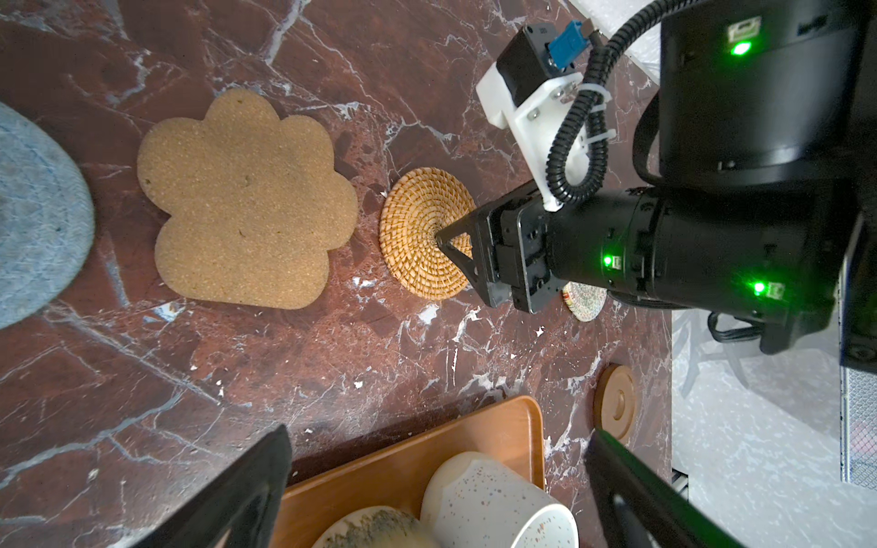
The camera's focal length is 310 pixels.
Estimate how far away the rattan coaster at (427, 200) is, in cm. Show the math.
Real size ≈ 10.3 cm
Edge pixels: (420, 296), (431, 168)
Size in the image = √((431 - 420)² + (296 - 168)²) = 128 px
Distance from the camera = focal length × real size / size in the image = 310 × 10.3 / 128 = 24.9 cm
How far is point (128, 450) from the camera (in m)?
0.160
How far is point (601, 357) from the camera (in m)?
0.437
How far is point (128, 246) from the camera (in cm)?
16.1
